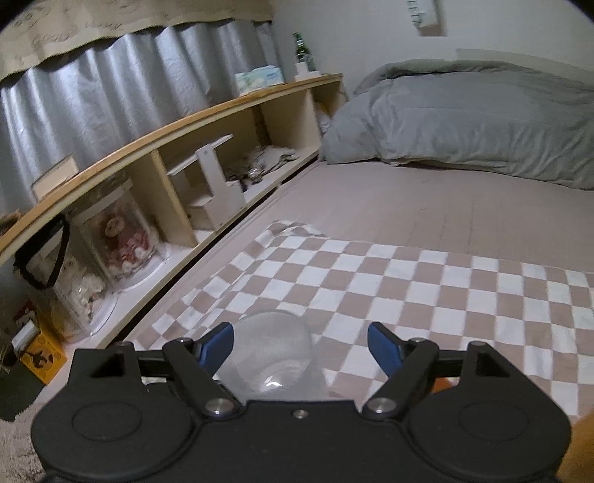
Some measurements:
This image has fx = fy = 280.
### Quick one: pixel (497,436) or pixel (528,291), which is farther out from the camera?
Pixel (528,291).

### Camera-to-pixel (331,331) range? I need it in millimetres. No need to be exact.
Approximately 326 mm.

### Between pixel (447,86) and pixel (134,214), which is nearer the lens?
Pixel (134,214).

